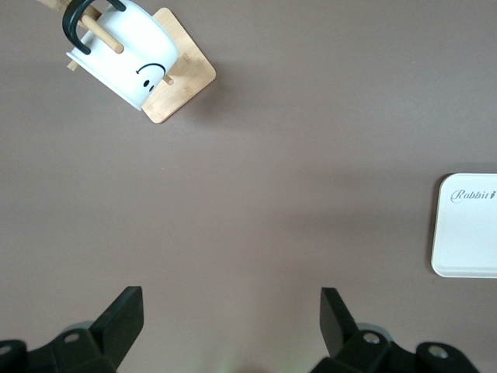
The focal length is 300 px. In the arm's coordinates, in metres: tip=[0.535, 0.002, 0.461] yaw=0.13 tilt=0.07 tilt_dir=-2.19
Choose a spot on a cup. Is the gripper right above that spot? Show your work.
Cup: pixel (132, 73)
Going straight down, the gripper lands at: (256, 188)
Gap right in the image ≈ -0.122 m
Gap up in the image ≈ 0.167 m
Image right, in the arm's axes = (cos(yaw), sin(yaw)) = (cos(0.13), sin(0.13)) = (0.992, 0.130)
Image up, in the arm's axes = (-sin(yaw), cos(yaw)) = (-0.130, 0.992)
Move = gap right × image right + gap up × image up = -0.122 × (0.992, 0.130) + 0.167 × (-0.130, 0.992) = (-0.143, 0.150) m
New position = tip + move = (0.535, 0.002) + (-0.143, 0.150) = (0.392, 0.152) m
Length of the move = √((-0.143)² + 0.150²) = 0.207 m
Lined up (within 0.02 m)? 0.207 ≥ 0.02, so no
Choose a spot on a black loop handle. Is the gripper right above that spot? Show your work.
Black loop handle: pixel (70, 23)
Going straight down, the gripper lands at: (256, 188)
Gap right in the image ≈ -0.161 m
Gap up in the image ≈ 0.204 m
Image right, in the arm's axes = (cos(yaw), sin(yaw)) = (cos(0.13), sin(0.13)) = (0.992, 0.130)
Image up, in the arm's axes = (-sin(yaw), cos(yaw)) = (-0.130, 0.992)
Move = gap right × image right + gap up × image up = -0.161 × (0.992, 0.130) + 0.204 × (-0.130, 0.992) = (-0.186, 0.181) m
New position = tip + move = (0.535, 0.002) + (-0.186, 0.181) = (0.349, 0.183) m
Length of the move = √((-0.186)² + 0.181²) = 0.260 m
Lined up (within 0.02 m)? 0.260 ≥ 0.02, so no
